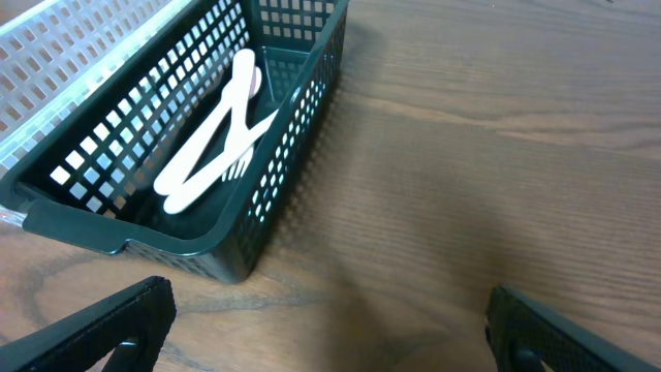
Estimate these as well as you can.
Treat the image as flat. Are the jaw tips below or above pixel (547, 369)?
above
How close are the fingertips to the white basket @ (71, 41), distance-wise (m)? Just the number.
0.354
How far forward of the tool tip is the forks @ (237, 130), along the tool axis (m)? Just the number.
0.212
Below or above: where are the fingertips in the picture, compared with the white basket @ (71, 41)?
below
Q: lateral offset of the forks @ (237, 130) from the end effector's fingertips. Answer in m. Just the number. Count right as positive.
-0.080
